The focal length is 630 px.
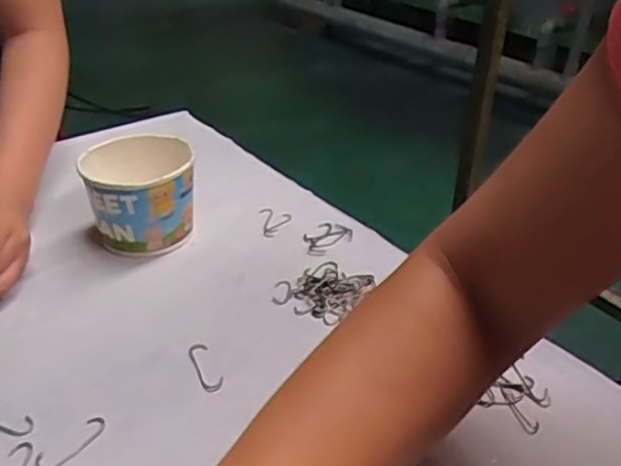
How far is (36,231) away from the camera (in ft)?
1.834

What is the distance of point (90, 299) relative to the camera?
467 mm

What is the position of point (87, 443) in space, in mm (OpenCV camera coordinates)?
(-131, 124, 369)

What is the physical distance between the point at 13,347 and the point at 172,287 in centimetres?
11.8

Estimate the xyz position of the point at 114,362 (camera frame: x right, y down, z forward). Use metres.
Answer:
(-0.131, 0.086, 0.419)

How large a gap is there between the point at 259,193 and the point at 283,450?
0.387 meters

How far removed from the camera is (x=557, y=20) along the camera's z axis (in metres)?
2.615

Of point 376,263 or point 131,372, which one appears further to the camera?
point 376,263

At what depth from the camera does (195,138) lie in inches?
28.91

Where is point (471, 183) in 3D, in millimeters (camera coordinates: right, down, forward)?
(296, -91, 1151)

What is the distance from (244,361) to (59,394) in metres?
0.117

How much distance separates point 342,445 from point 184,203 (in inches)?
12.13

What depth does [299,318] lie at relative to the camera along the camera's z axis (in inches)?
18.22

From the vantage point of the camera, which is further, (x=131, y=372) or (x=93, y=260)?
(x=93, y=260)

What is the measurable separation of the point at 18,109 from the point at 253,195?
276 millimetres

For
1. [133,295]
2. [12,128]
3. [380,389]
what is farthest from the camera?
[12,128]

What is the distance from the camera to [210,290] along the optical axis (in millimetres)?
483

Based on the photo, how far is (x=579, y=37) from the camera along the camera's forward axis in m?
2.576

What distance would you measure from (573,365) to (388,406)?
0.679 ft

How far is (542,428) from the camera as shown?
0.382 meters

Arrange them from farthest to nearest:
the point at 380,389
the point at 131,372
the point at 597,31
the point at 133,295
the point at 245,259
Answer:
the point at 597,31
the point at 245,259
the point at 133,295
the point at 131,372
the point at 380,389

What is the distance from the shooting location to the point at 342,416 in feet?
0.855

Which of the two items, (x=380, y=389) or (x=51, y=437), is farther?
(x=51, y=437)
